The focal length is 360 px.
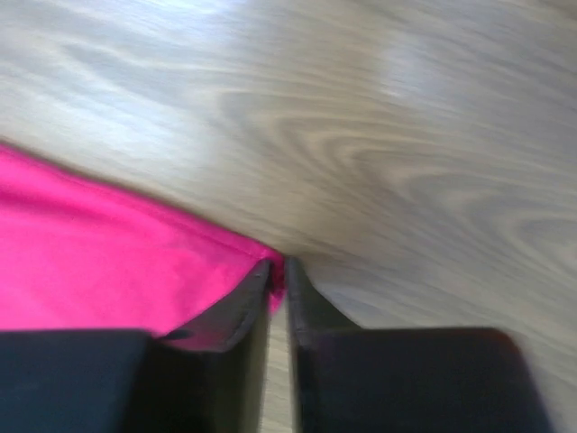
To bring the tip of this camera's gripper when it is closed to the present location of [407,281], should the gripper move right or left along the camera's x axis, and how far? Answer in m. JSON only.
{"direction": "right", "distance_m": 0.054}

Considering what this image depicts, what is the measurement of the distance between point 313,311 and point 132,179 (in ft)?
0.322

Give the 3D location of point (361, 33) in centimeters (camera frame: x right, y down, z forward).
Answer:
(2.2, -5.9, 11.2)

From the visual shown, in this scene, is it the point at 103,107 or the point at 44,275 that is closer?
the point at 103,107

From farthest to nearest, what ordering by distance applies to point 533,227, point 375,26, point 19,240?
point 19,240 > point 533,227 > point 375,26

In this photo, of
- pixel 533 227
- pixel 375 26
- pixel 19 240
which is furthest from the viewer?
pixel 19 240

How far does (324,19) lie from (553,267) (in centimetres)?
12.6

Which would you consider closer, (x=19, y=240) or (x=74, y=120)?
(x=74, y=120)

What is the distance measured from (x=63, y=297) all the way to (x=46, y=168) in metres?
0.064

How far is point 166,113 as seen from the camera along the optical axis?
13.1 cm

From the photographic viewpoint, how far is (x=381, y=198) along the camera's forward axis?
0.134 metres

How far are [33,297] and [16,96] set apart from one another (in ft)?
0.311

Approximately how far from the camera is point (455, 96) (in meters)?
0.116

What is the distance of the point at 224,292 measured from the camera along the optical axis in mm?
159

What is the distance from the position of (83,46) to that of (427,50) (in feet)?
0.387

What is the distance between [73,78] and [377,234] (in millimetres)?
129

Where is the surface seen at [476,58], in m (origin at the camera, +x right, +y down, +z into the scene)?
(0.058, -0.050, 0.110)

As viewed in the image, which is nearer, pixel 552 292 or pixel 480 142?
pixel 480 142

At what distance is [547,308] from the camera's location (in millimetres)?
145

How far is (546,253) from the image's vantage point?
13.5 centimetres

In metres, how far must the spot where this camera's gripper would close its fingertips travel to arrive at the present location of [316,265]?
0.017

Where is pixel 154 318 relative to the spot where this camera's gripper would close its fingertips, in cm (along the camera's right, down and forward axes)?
(-6.0, 2.9, 2.1)

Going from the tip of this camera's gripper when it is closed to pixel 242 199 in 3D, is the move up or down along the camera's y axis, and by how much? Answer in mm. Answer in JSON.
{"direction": "up", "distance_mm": 27}

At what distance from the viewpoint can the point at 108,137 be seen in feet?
0.455

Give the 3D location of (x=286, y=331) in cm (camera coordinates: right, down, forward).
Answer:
(-0.1, 2.4, 7.6)

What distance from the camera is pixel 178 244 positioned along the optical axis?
0.151m

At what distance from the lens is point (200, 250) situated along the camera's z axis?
15.2 cm
